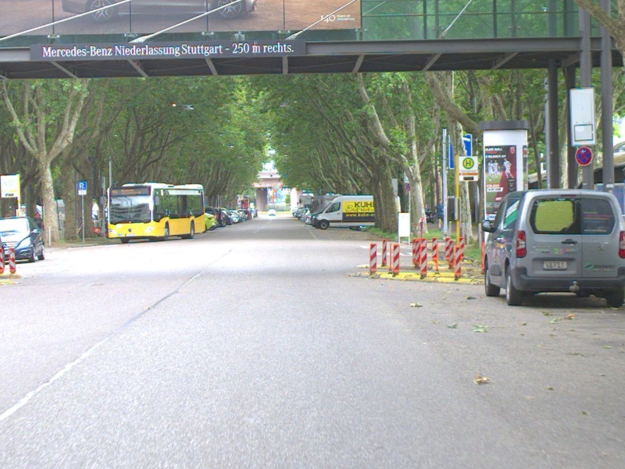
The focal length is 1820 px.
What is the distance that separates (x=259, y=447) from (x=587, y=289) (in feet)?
52.8

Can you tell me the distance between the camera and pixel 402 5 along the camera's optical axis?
4060 centimetres

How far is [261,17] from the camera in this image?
40418 mm

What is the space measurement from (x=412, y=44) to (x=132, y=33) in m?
6.23

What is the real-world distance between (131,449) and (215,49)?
28.7m

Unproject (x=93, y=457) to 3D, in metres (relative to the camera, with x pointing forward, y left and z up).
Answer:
(11.29, 1.36, -1.37)

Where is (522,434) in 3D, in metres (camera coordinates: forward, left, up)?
(12.37, -1.42, -1.35)

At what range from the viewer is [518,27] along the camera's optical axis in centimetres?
4028

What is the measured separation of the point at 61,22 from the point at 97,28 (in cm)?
81

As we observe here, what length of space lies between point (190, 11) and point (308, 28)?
2.65 metres

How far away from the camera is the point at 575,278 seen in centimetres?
2729

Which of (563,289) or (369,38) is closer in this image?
(563,289)

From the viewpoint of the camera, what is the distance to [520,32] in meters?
40.2

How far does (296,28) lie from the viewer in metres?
40.4

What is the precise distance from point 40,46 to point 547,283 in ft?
55.3

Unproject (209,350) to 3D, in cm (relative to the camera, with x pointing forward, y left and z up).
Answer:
(1949, 111, -124)

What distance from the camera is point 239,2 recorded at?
40377mm

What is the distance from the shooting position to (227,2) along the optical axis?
4039 centimetres

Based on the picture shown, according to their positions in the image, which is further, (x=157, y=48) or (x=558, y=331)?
(x=157, y=48)

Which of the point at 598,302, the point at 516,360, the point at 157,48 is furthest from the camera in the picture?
the point at 157,48

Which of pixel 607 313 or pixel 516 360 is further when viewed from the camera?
pixel 607 313

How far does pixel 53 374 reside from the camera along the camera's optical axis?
17.0m

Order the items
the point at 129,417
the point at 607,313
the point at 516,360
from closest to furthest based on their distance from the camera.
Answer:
the point at 129,417 → the point at 516,360 → the point at 607,313
